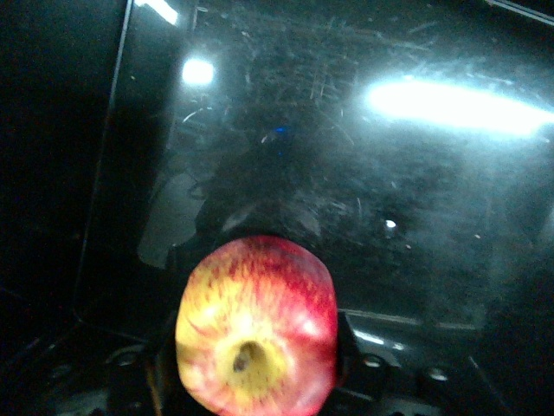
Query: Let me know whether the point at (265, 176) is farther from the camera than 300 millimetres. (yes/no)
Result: no
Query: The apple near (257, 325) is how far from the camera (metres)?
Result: about 0.117 metres
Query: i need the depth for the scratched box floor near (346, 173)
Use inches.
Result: about 6.4 inches
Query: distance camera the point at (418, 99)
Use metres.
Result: about 0.151 metres
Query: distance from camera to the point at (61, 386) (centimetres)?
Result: about 9.9 centimetres
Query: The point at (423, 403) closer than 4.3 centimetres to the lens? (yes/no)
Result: no
